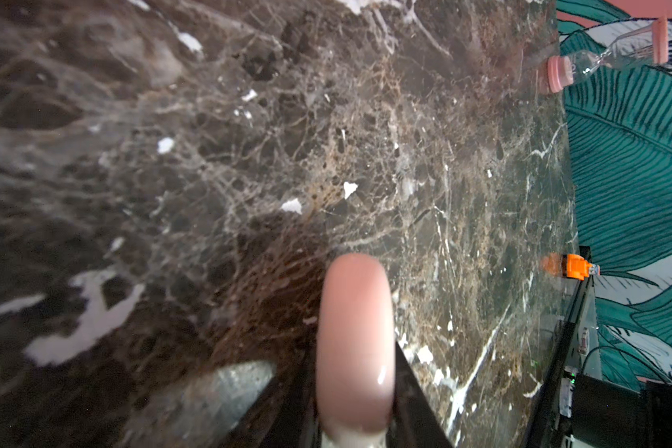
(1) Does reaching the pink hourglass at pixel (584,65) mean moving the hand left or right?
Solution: The answer is right.
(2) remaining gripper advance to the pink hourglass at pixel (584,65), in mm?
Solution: About 300 millimeters, forward only.
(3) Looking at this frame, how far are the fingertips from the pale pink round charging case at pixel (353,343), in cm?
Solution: About 3.5 centimeters.
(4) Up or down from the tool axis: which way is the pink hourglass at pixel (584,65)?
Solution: The gripper should go up.
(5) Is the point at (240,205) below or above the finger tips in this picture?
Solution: The point at (240,205) appears above the finger tips in the picture.
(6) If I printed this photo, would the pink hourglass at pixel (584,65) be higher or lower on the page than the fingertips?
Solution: In the photo, the pink hourglass at pixel (584,65) appears higher than the fingertips.
